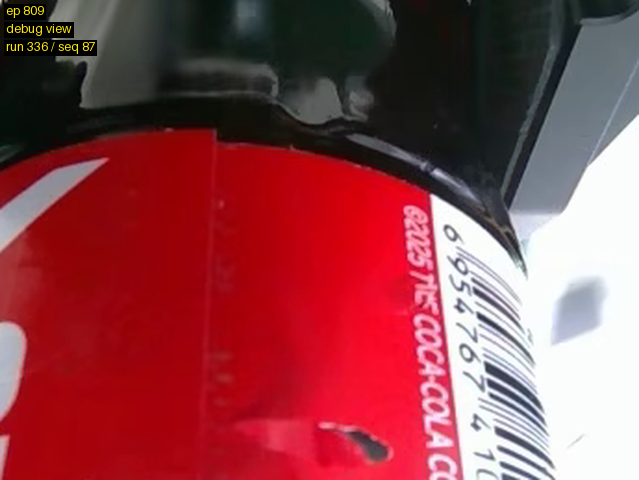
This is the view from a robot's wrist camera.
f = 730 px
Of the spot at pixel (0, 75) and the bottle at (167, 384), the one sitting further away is the spot at pixel (0, 75).
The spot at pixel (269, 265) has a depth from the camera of 5 centimeters.
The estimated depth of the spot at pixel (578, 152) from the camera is 7 centimeters.
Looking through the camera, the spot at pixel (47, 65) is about 7 centimeters away.
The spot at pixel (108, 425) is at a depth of 5 centimeters.
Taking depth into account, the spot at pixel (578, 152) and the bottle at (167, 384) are 4 centimeters apart.
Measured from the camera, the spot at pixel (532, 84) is 6 centimeters away.
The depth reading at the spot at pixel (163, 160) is 6 centimeters.
